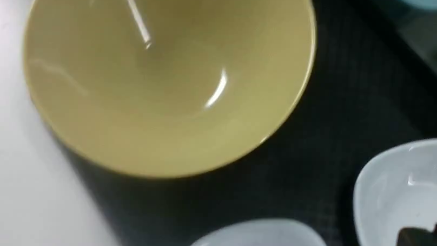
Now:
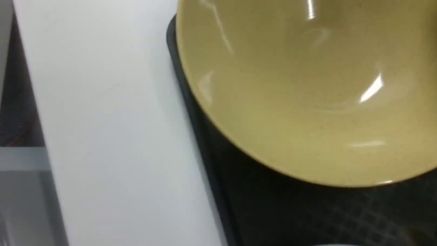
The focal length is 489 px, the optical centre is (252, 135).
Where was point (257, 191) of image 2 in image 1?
[150, 206]
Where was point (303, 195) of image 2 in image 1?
[191, 197]
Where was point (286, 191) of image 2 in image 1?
[176, 198]
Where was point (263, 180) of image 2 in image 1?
[153, 195]
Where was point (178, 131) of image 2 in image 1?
[65, 177]
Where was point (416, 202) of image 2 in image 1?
[288, 170]
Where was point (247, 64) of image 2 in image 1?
[107, 99]
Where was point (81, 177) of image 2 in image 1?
out of view
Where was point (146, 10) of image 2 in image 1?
[7, 80]
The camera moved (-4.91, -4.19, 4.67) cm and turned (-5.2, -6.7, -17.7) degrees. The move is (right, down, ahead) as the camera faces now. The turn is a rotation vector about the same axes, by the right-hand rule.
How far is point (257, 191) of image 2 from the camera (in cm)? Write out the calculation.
In image 1: (150, 206)
Lens distortion: small
Corrected for the turn = (150, 206) rotated by (5.2, 6.7, 17.7) degrees = (199, 136)
Parallax in x = 199 - 257 = -58 px
Pixels from centre = 199 - 252 = -53 px
Depth = (focal length × move right - pixels from centre × move ahead) / parallax = (489 × (-4.91) - (-53) × 4.67) / (-58) = (-2400.99 - (-247.51)) / (-58) = -2153.48 / (-58) = 37.1 cm
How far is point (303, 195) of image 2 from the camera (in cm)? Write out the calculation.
In image 1: (191, 197)
Lens distortion: small
Corrected for the turn = (191, 197) rotated by (5.2, 6.7, 17.7) degrees = (239, 140)
Parallax in x = 239 - 303 = -64 px
Pixels from centre = 239 - 252 = -13 px
Depth = (focal length × move right - pixels from centre × move ahead) / parallax = (489 × (-4.91) - (-13) × 4.67) / (-64) = (-2400.99 - (-60.71)) / (-64) = -2340.28 / (-64) = 36.6 cm
